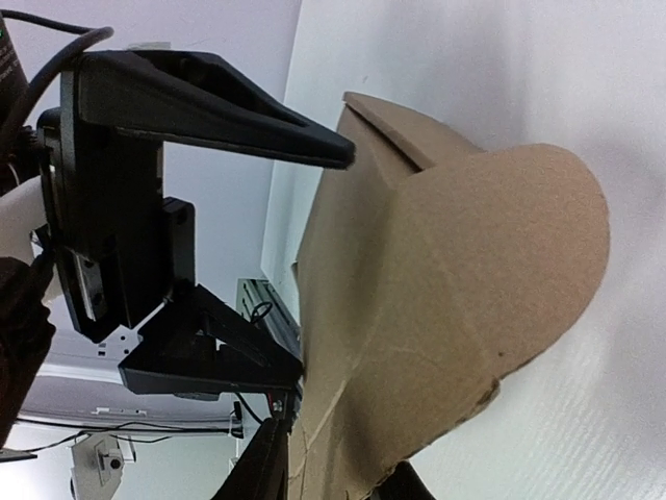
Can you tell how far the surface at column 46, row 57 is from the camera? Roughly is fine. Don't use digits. thirty-nine centimetres
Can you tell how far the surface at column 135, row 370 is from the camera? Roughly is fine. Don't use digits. thirteen centimetres
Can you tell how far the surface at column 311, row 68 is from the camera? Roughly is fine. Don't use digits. forty-two centimetres
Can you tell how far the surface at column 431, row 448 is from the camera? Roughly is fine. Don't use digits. eighteen centimetres
